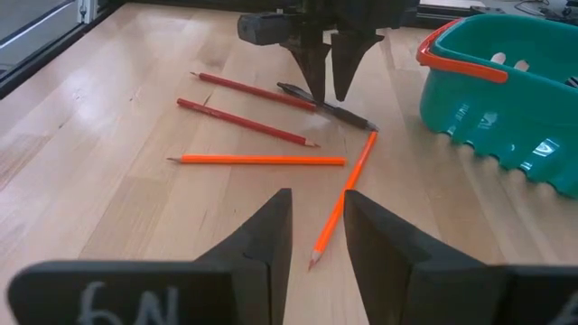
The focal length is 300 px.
- If a hand at the photo's centre retreats from the teal basket at (502, 105), does it go left or right?
a) left
b) right
- a
- Scanning the image like a line of Arabic text, which would you come to first, the orange pencil at (323, 238) or the red pencil at (226, 116)?
a) the red pencil
b) the orange pencil
- b
- If a loop walks image rows from top to bottom, which of the red pencil at (226, 116) or the orange pencil at (323, 238) does it hit first?
a) the red pencil
b) the orange pencil
- a
- Were the black pen at (354, 120) moved across to the gripper's other side, would it appear right of the gripper in the image?
a) no
b) yes
- a
- Scanning the image column by column from right to left, which do you reach first, the red pencil at (226, 116) or the orange pencil at (323, 238)?
a) the orange pencil
b) the red pencil
- a
